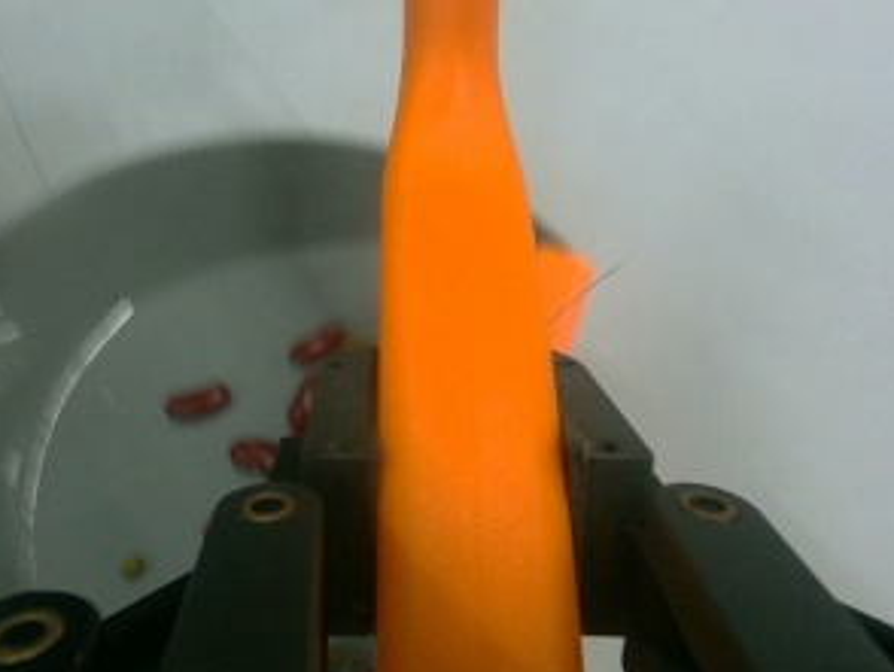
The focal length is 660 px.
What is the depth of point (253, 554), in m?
0.063
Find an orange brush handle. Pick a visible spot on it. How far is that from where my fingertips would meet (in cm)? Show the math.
Where the fingertips would meet: pixel (440, 402), depth: about 11.2 cm
Orange brush handle: pixel (475, 588), depth: about 7.3 cm
Ahead = object depth - fingertip depth = 7.3 - 11.2 = -3.9 cm
Right of the fingertips: about 0.1 cm
Down from the fingertips: about 1.8 cm
Distance = sqrt(ahead^2 + right^2 + down^2) = sqrt((-3.9)^2 + 0.1^2 + 1.8^2) = 4.3 cm
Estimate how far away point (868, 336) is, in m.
0.173
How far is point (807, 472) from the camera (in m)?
0.157
